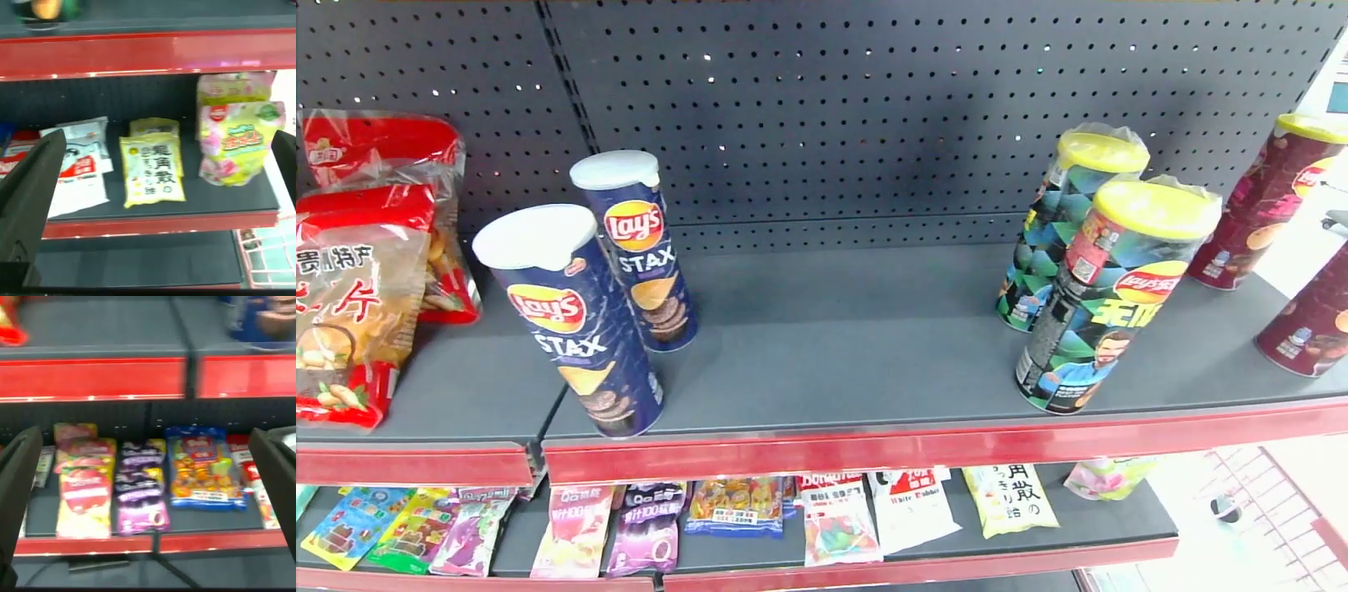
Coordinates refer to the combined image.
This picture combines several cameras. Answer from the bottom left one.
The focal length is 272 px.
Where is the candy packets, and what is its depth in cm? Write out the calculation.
Position in the image: (136, 489)
Endpoints: (114, 488), (164, 485)
Size in pixels = sqrt((164 - 114)^2 + (488 - 485)^2) = 50 px
Physical size: about 11.6 cm
Depth = focal length * physical size / size in pixels = 272 * 11.6 / 50 = 63.1 cm
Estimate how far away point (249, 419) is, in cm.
73.3
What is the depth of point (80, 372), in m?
0.260
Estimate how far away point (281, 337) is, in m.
0.252
